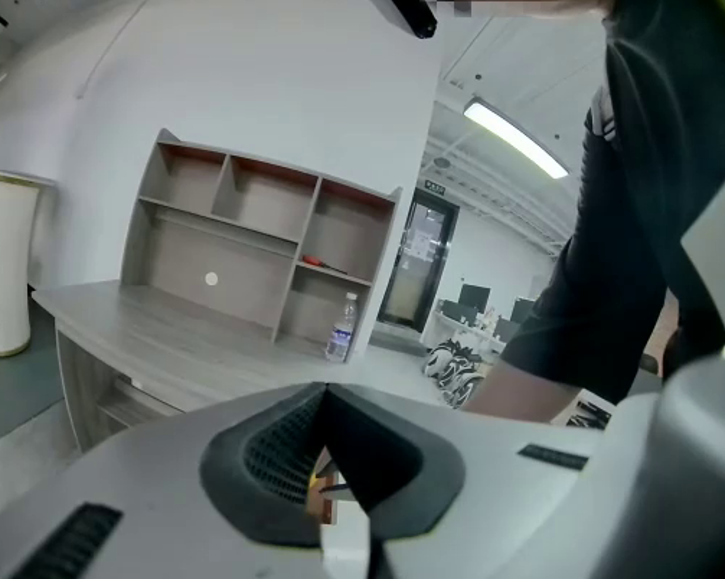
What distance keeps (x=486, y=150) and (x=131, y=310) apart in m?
3.309

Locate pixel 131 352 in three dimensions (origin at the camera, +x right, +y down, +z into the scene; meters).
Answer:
(-0.468, 0.139, 0.291)

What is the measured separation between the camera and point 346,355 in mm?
683

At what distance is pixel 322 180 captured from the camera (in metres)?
0.609

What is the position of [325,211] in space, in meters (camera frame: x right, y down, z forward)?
(-0.126, -0.275, 0.721)

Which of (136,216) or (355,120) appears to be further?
(355,120)

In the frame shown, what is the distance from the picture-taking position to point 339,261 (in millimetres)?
758

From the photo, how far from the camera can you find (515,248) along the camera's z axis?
3.915m

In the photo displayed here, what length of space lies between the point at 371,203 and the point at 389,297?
311.4 cm

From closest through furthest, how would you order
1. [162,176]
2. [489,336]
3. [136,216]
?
[136,216] < [162,176] < [489,336]

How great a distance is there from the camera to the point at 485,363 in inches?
91.08

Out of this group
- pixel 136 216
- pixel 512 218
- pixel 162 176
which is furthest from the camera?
pixel 512 218

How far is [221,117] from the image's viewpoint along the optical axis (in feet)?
1.921

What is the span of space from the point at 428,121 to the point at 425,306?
3387mm

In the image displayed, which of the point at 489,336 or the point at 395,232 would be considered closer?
the point at 395,232

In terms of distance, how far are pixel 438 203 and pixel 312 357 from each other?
3774 mm

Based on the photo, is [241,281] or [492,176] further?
[492,176]

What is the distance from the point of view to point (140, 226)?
513 mm

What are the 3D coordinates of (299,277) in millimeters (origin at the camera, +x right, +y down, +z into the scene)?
(-222, -43, 738)

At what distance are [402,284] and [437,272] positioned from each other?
657 millimetres

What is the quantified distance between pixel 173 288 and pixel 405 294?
3.483 meters

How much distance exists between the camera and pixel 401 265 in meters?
3.711

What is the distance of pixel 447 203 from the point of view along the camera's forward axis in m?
3.666
